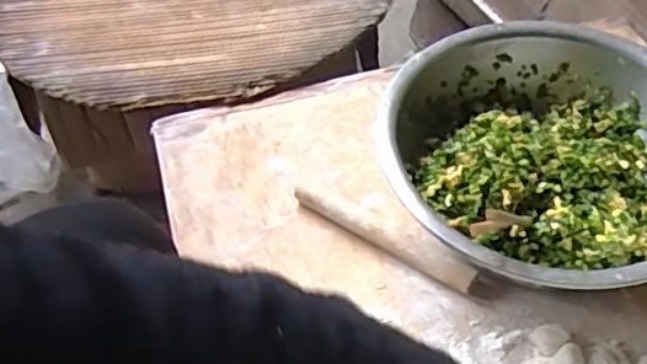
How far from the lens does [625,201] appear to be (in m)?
0.631

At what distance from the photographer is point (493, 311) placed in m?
0.595

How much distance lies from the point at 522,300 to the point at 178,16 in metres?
0.555

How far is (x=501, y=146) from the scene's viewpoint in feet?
2.030

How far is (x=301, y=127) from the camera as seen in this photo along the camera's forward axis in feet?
2.482

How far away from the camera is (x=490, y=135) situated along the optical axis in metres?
0.633

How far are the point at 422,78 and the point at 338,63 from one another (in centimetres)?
14.8

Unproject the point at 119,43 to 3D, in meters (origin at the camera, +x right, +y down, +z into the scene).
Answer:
(-0.241, -0.166, 0.861)

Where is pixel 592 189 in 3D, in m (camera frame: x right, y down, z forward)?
(0.254, 0.007, 0.625)

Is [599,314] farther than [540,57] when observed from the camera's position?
No

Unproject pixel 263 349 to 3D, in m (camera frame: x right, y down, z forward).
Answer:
(-0.023, 0.066, 0.274)

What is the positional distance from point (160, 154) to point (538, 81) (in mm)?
415

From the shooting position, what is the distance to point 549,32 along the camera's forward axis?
711 millimetres

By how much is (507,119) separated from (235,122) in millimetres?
294

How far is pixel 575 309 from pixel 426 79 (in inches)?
10.80

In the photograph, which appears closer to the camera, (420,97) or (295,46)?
(420,97)

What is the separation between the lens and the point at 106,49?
2.802ft

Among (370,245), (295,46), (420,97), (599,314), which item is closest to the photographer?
(599,314)

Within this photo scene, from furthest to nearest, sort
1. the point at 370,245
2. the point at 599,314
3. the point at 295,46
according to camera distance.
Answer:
the point at 295,46 > the point at 370,245 > the point at 599,314

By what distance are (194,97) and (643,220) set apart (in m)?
0.494

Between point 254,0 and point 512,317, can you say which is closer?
point 512,317

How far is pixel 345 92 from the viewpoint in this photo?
791 millimetres

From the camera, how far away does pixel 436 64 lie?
698mm
